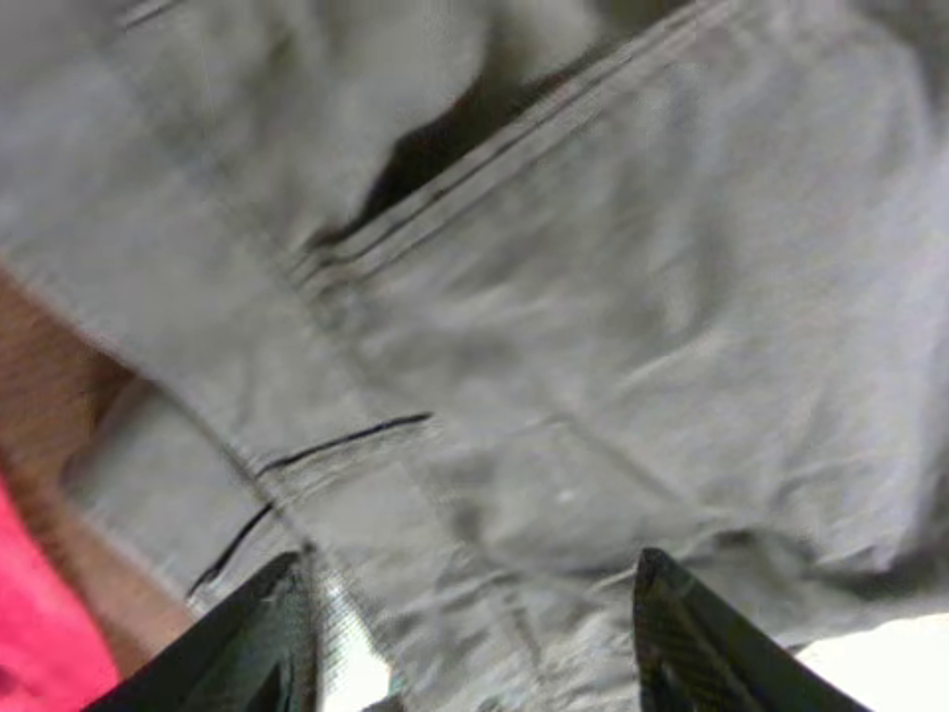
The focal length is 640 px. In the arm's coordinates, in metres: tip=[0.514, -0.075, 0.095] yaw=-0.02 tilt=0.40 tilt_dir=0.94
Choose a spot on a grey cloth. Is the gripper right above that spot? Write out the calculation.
Grey cloth: pixel (582, 283)
Spot straight below the gripper: (392, 426)
Gap right in the image ≈ 0.058 m
Gap up in the image ≈ 0.043 m
Image right, in the arm's axes = (cos(yaw), sin(yaw)) = (cos(-0.02), sin(-0.02)) = (1.000, -0.020)
Image up, in the arm's axes = (-sin(yaw), cos(yaw)) = (0.020, 1.000)
Move = gap right × image right + gap up × image up = 0.058 × (1.000, -0.020) + 0.043 × (0.020, 1.000) = (0.059, 0.042) m
Target = tip + move = (0.514, -0.075) + (0.059, 0.042) = (0.573, -0.033) m
Distance to move = √(0.059² + 0.042²) = 0.072 m
Lined up (within 0.02 m)? 0.072 ≥ 0.02, so no
